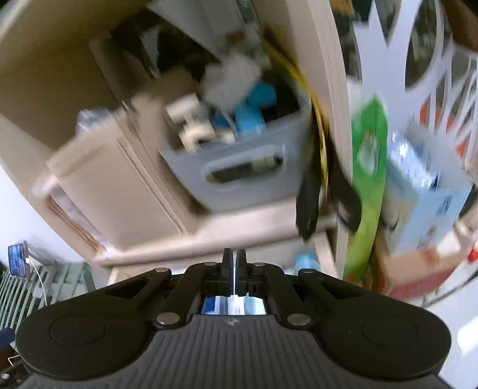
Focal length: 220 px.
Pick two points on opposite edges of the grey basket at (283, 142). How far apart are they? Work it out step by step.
True size ≈ 13.4 cm
Edges: (181, 182), (305, 144)
Size in pixels = √((305 − 181)² + (182 − 144)²) = 130 px
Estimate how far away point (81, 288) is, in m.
0.316
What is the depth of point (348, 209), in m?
0.174
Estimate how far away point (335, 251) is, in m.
0.271
